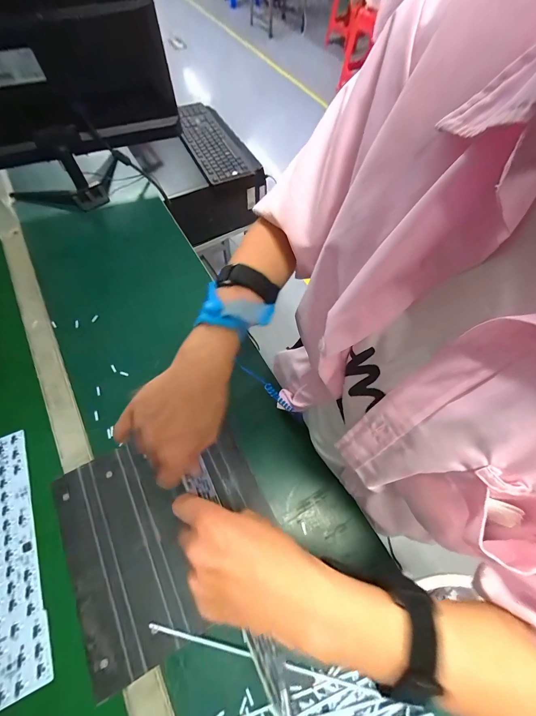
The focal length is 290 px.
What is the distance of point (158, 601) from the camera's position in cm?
34.5

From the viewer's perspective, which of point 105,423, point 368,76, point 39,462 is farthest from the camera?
point 39,462

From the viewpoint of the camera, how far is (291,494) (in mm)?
417

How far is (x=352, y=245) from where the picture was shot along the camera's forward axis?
8.24 inches

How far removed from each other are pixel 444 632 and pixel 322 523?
0.234 m

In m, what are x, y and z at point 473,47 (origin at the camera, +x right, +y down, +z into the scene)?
(0.102, -0.154, 0.145)

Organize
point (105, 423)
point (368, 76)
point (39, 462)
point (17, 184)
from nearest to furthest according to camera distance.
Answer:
point (368, 76)
point (105, 423)
point (17, 184)
point (39, 462)

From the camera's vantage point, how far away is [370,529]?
0.393 meters

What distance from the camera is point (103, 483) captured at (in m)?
0.401

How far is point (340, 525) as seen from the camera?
39.7 cm

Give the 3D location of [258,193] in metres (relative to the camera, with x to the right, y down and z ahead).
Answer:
(-0.030, -0.543, 0.966)

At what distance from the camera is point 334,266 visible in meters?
0.226

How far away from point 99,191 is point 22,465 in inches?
23.53

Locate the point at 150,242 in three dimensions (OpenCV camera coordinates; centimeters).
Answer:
(-27.7, -27.3, 68.9)

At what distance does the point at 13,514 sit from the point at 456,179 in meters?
0.600

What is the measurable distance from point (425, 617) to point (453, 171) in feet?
0.835

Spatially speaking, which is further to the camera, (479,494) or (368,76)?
(368,76)

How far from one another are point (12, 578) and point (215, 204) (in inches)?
37.10

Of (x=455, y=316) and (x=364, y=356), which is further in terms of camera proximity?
(x=364, y=356)

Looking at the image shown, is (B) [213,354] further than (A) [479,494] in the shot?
Yes

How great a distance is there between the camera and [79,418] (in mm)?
452

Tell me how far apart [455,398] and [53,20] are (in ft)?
2.545

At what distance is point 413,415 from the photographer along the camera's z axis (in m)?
0.190
